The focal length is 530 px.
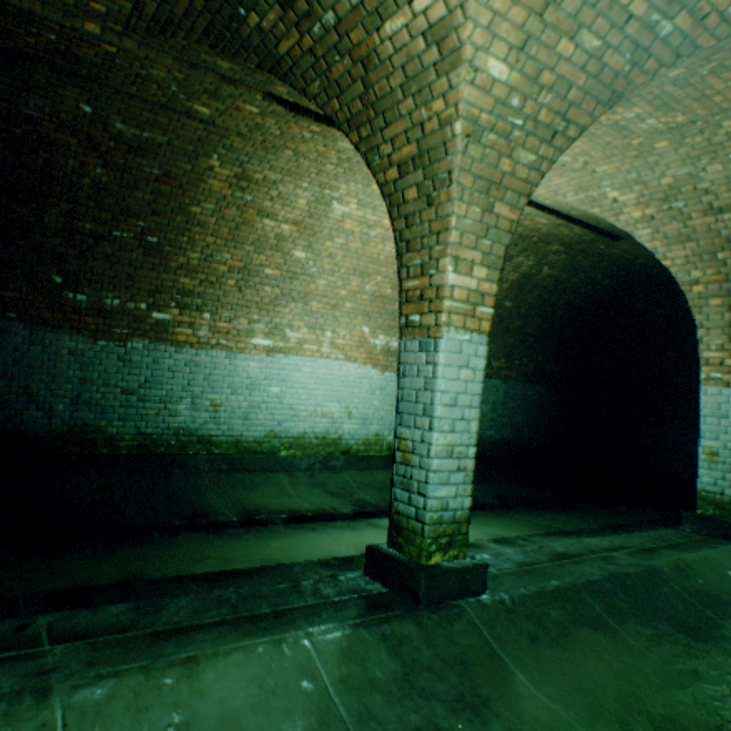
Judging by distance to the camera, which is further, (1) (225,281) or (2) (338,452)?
(2) (338,452)

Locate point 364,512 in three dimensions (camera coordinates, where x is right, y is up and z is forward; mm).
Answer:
(-45, -2174, 7830)

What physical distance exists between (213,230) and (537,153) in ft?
15.9

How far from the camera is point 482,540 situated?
22.4ft

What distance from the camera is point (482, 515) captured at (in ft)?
29.2

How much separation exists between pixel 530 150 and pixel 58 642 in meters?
4.17

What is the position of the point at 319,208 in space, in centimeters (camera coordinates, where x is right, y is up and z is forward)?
(-71, 230, 784)

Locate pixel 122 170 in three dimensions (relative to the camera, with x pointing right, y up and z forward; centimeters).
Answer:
(-301, 240, 632)

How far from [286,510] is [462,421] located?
411 centimetres

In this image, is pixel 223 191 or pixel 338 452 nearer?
pixel 223 191

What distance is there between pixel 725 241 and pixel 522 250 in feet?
12.2

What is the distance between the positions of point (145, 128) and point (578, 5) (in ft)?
15.3

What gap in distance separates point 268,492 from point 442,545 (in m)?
4.48

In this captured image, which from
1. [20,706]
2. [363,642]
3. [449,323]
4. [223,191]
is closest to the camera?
[20,706]

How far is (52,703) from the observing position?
81.9 inches

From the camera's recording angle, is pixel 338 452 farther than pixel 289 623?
Yes

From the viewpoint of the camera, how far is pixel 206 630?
2.84 m

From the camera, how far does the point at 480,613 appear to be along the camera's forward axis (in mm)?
3648

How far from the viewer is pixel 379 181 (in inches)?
164

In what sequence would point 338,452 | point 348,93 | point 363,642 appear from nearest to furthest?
point 363,642 < point 348,93 < point 338,452

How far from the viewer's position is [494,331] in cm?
1150

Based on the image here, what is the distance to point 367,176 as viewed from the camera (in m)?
7.22

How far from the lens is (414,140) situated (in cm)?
378
